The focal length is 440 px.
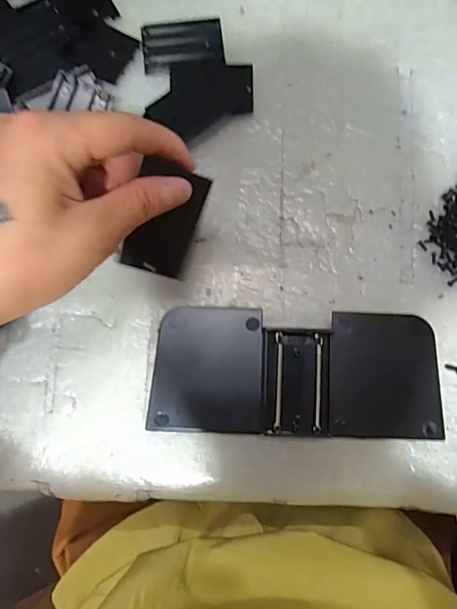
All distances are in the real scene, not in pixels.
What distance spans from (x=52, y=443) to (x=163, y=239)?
0.140m

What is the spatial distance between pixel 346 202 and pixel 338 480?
174 millimetres

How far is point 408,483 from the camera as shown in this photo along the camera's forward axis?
263 millimetres

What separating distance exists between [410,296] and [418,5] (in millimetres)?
206

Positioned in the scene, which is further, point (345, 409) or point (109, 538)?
point (109, 538)

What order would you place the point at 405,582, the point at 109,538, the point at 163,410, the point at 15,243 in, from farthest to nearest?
the point at 109,538, the point at 405,582, the point at 163,410, the point at 15,243

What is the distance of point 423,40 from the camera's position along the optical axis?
30.6 centimetres

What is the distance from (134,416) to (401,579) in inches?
7.72

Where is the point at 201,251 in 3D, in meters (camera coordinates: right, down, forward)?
(-0.017, -0.034, 0.285)

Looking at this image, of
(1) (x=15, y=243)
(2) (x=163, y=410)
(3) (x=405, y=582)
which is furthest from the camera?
(3) (x=405, y=582)

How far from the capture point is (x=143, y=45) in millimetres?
300

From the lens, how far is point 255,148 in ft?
0.964

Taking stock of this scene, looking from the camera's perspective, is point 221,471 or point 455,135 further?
point 455,135

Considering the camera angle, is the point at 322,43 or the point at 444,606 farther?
the point at 322,43

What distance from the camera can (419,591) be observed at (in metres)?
0.270

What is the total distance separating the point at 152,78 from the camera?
29.8 centimetres

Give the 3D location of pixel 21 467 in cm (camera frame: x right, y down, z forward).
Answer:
(-12.2, 9.6, 26.2)

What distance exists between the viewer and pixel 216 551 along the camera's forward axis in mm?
298

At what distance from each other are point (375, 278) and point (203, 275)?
0.110 meters

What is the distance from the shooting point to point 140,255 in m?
0.235

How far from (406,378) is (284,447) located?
8.2 centimetres

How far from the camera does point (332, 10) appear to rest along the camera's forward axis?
308 mm

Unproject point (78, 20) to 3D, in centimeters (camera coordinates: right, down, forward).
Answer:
(-9.9, -18.7, 29.2)
